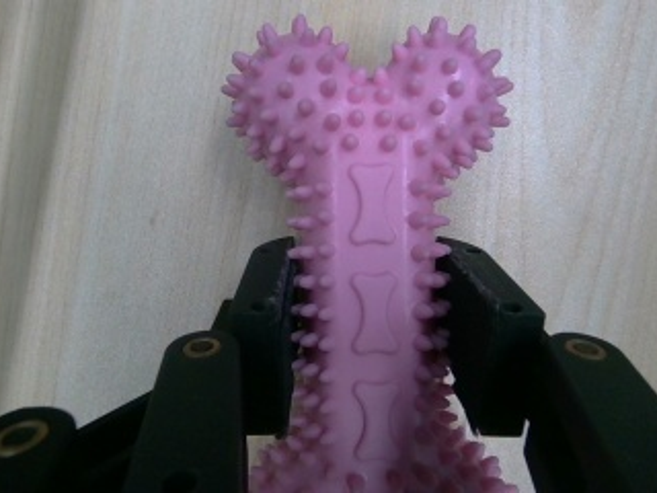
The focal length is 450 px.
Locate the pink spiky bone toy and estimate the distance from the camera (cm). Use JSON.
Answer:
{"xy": [368, 194], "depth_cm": 7.2}

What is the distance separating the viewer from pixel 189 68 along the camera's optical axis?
113 mm

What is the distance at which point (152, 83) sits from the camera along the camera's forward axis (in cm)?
11.3

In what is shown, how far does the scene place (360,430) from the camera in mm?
71

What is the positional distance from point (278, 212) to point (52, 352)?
2.65 inches

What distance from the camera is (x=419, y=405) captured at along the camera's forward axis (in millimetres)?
72

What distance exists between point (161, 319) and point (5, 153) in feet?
0.191

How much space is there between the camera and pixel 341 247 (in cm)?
7.2

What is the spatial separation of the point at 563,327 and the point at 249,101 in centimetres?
9.5

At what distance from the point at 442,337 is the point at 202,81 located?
0.282ft

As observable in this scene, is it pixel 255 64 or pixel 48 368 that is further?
pixel 48 368

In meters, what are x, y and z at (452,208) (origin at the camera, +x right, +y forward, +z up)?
(0.032, 0.114, 0.010)

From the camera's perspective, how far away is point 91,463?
0.198 ft

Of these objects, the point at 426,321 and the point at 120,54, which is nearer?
the point at 426,321

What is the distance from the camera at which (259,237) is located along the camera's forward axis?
0.371 ft

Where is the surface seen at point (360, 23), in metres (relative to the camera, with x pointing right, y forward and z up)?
(0.008, 0.114, 0.057)

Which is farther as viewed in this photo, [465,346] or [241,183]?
[241,183]

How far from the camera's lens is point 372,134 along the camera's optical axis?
72 millimetres
